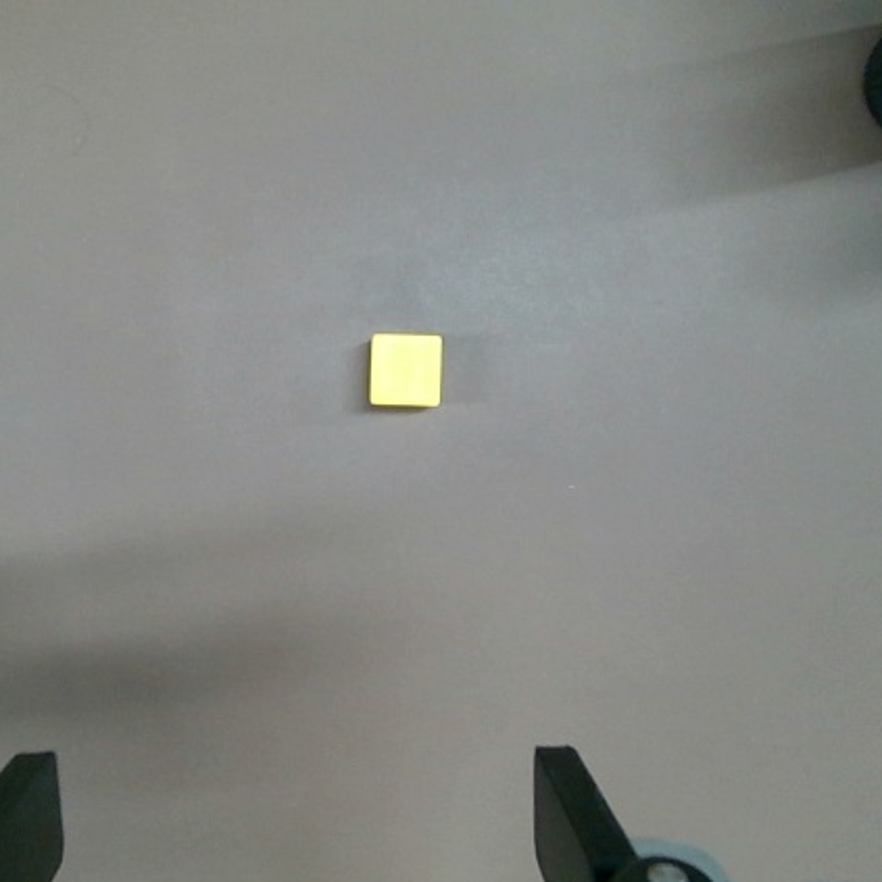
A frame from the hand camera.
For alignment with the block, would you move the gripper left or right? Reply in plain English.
To center on the block, the arm must translate right.
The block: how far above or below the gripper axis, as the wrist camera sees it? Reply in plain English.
According to the wrist camera, the block sits relative to the claw's center line at 8.3cm up.
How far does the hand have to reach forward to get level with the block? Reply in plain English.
For the fingertips to be even with the block, the arm must advance 42.9cm.
